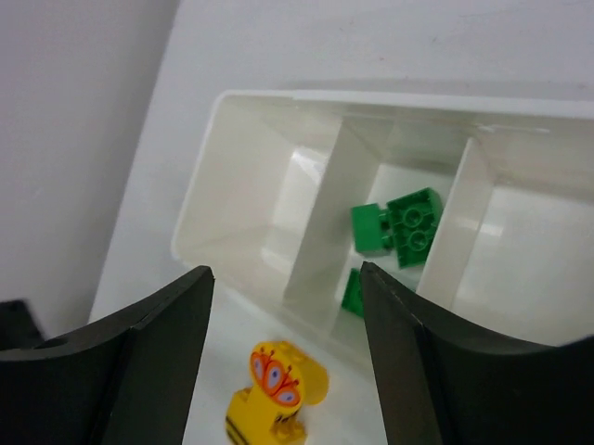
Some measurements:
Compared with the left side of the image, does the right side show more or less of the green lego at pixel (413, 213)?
more
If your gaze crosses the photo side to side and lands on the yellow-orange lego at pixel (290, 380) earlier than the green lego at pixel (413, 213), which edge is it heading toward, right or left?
right
